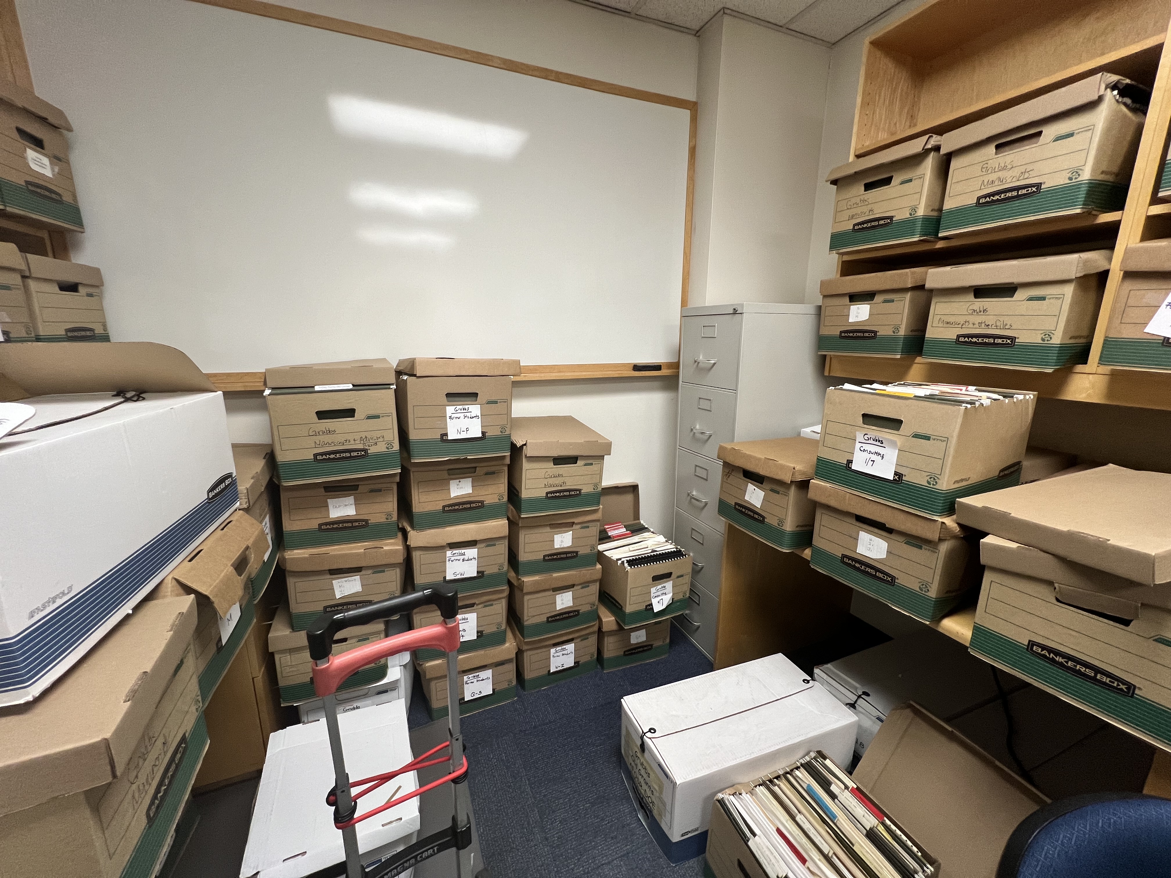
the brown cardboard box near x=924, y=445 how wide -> 10.6 inches.
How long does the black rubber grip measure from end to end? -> 9.8 inches.
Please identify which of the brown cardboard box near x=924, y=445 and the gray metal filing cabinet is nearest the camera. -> The brown cardboard box.
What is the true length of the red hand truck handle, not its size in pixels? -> 9.5 inches.
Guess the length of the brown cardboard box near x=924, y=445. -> 16.6 inches.
